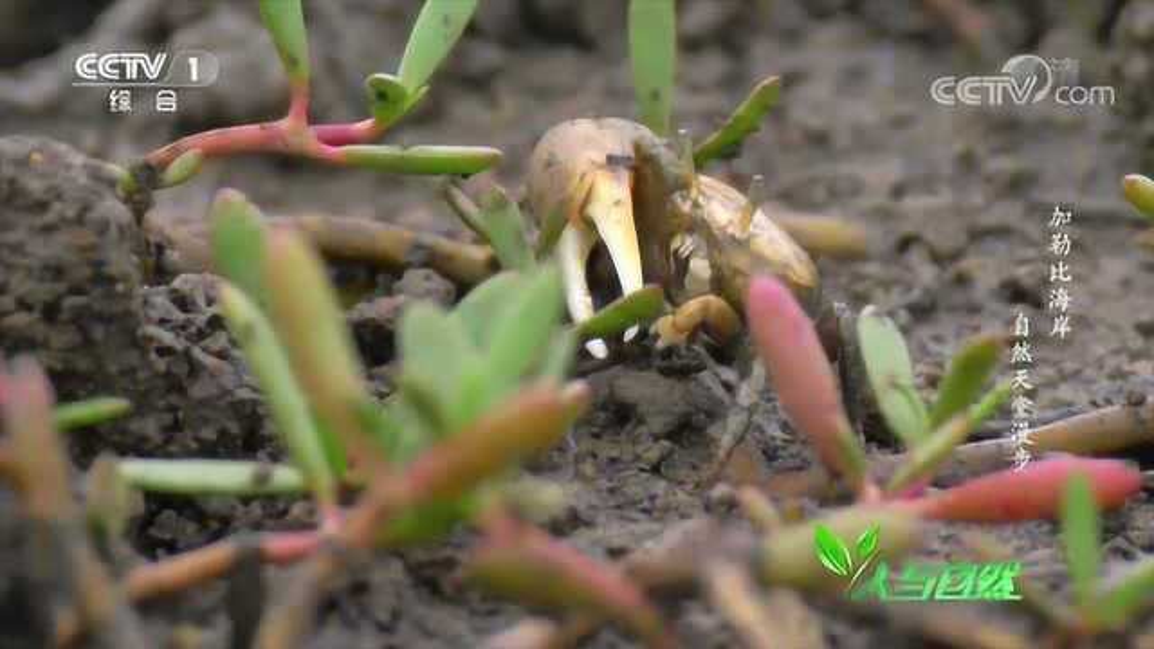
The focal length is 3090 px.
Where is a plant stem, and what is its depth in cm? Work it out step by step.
Location: (217, 561)
Edges: (125, 586), (320, 534)
Size in the image = √((320 − 125)² + (586 − 534)²) = 202 px
Actual size ≈ 1.8 cm
Distance = focal length × actual size ÷ size in the image = 3090 × 1.8 ÷ 202 = 27.5 cm
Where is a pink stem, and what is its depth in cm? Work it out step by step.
Location: (274, 137)
Edges: (148, 154), (383, 127)
Size in the image = √((383 − 148)² + (154 − 127)²) = 237 px
Actual size ≈ 2.7 cm
Distance = focal length × actual size ÷ size in the image = 3090 × 2.7 ÷ 237 = 35.2 cm
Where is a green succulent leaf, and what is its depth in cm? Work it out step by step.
Location: (282, 392)
Edges: (228, 285), (334, 500)
Size in the image = √((334 − 228)² + (500 − 285)²) = 240 px
Actual size ≈ 2.2 cm
Distance = focal length × actual size ÷ size in the image = 3090 × 2.2 ÷ 240 = 28.3 cm
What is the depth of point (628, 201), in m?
0.359
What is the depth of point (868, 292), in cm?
46.9
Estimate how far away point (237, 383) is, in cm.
33.7
